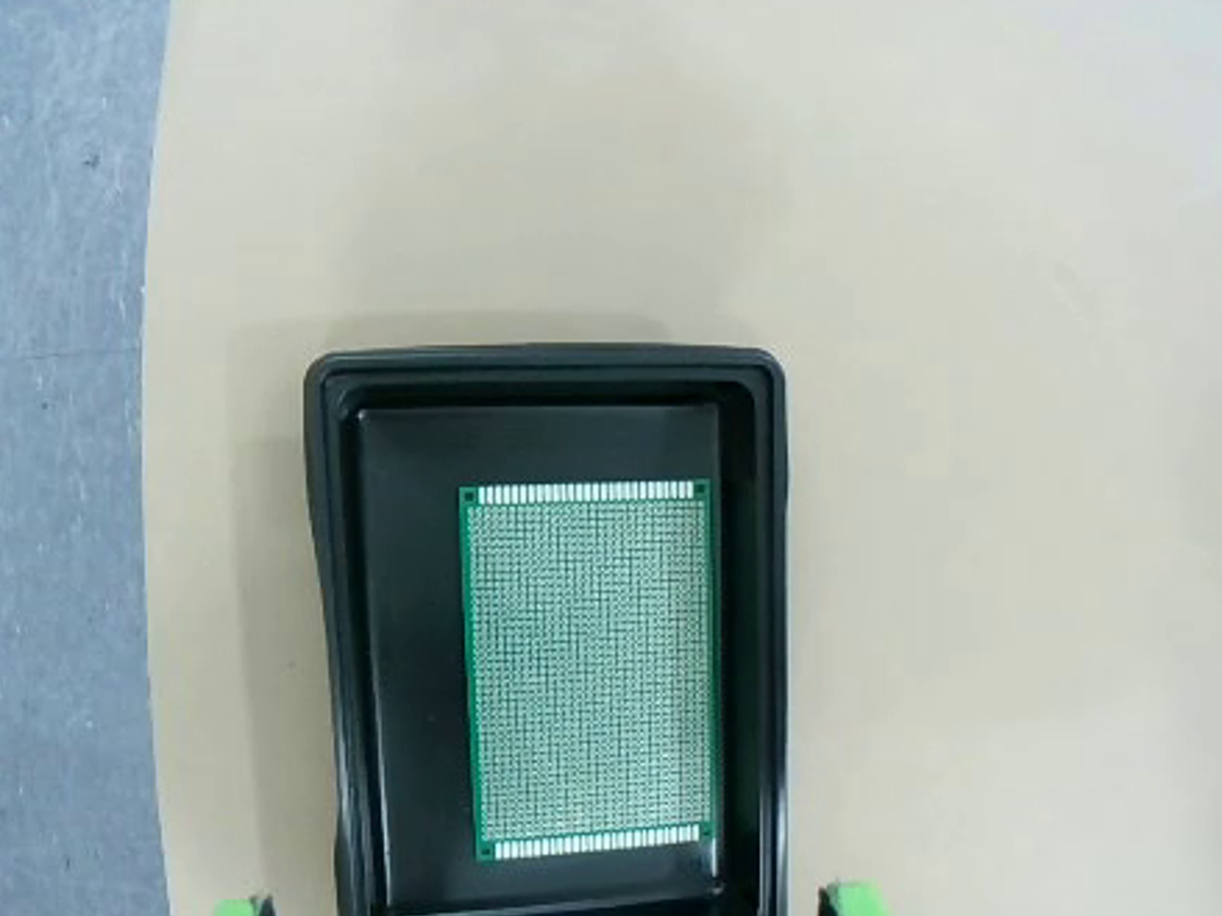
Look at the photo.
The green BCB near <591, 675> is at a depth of 32 cm.
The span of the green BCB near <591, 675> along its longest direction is 12 cm.
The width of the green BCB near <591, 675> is 8 cm.
